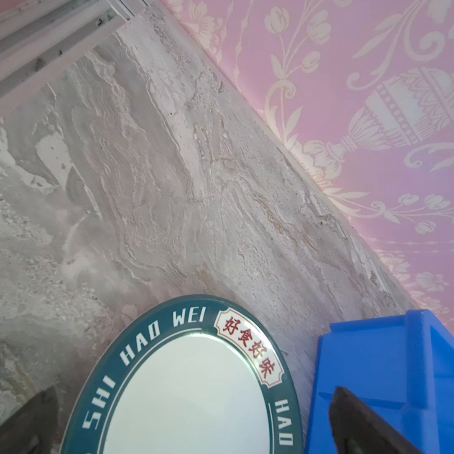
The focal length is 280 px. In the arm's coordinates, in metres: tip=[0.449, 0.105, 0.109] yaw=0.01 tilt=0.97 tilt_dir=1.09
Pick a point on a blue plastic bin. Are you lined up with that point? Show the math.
Blue plastic bin: at (398, 359)
Where the gripper would land if lowered straight down: (107, 384)
Offset right in the picture ≈ 0.205 m
Offset up in the picture ≈ 0.010 m
Picture right, in the arm's axes = (cos(yaw), sin(yaw)) = (cos(0.01), sin(0.01)) = (1.000, 0.010)
Picture up, in the arm's axes = (-sin(yaw), cos(yaw)) = (-0.010, 1.000)
Move = offset right × picture right + offset up × picture up = 0.205 × (1.000, 0.010) + 0.010 × (-0.010, 1.000) = (0.205, 0.012) m
Goal = tip + move = (0.449, 0.105) + (0.205, 0.012) = (0.654, 0.117) m
Length of the move = √(0.205² + 0.012²) = 0.205 m
Lined up (within 0.02 m)? 0.205 ≥ 0.02, so no
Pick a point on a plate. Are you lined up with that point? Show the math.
Plate: at (184, 423)
Where the gripper would land if lowered straight down: (107, 384)
Offset right in the picture ≈ 0.061 m
Offset up in the picture ≈ -0.027 m
Picture right, in the arm's axes = (cos(yaw), sin(yaw)) = (cos(0.01), sin(0.01)) = (1.000, 0.010)
Picture up, in the arm's axes = (-sin(yaw), cos(yaw)) = (-0.010, 1.000)
Move = offset right × picture right + offset up × picture up = 0.061 × (1.000, 0.010) + (-0.027) × (-0.010, 1.000) = (0.061, -0.026) m
Goal = tip + move = (0.449, 0.105) + (0.061, -0.026) = (0.510, 0.079) m
Length of the move = √(0.061² + (-0.026)²) = 0.066 m
Lined up (within 0.02 m)? 0.066 ≥ 0.02, so no
